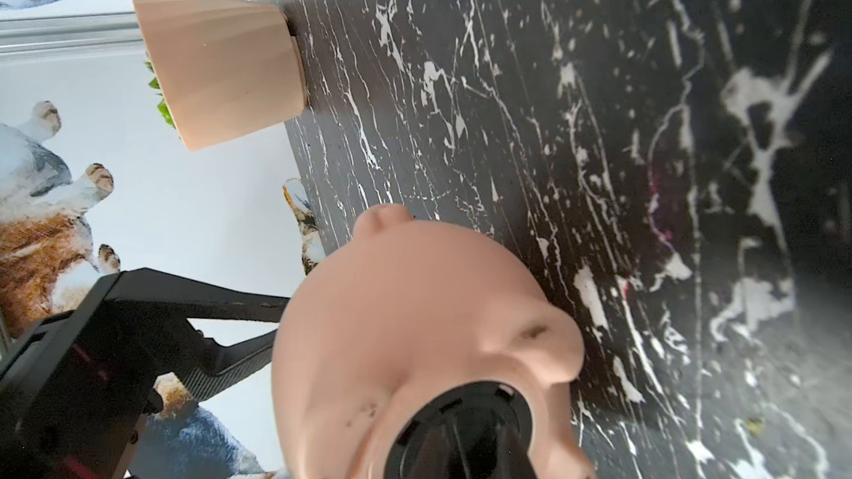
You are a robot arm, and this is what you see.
**Question:** Which way must you shift to be aligned with the peach plant pot near (220,43): left or right? Tell me briefly.
**Answer:** The peach plant pot near (220,43) is positioned to the gripper's left.

**Question:** I want to know how far the peach plant pot near (220,43) is from the camera. Round it. Tell me briefly.
**Answer:** The estimated depth of the peach plant pot near (220,43) from the camera is 14 inches.

